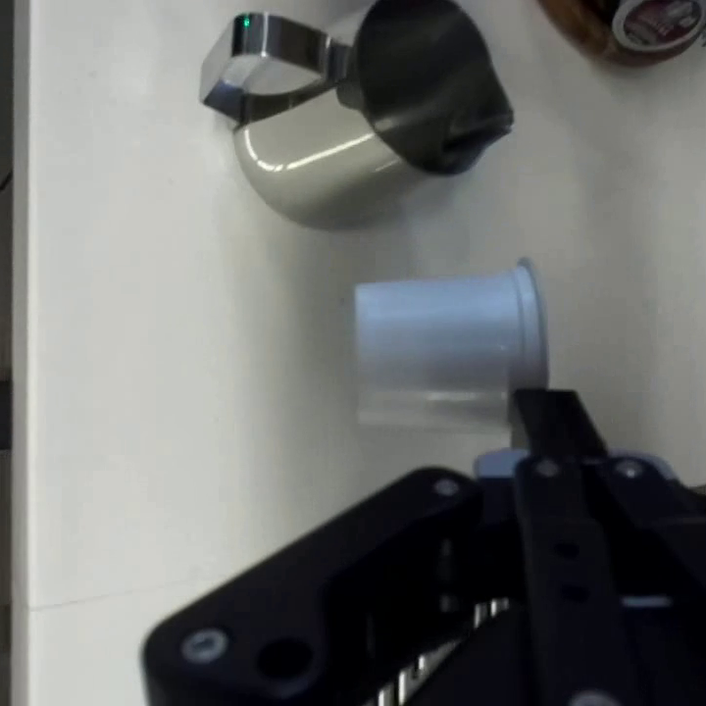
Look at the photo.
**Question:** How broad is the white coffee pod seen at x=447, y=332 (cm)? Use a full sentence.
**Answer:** A gripper closing on the white coffee pod seen at x=447, y=332 needs an opening of about 4.6 centimetres.

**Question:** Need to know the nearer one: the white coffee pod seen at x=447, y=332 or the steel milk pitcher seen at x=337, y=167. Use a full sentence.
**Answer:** When the white coffee pod seen at x=447, y=332 and the steel milk pitcher seen at x=337, y=167 are compared by distance to the camera, the closer is the white coffee pod.

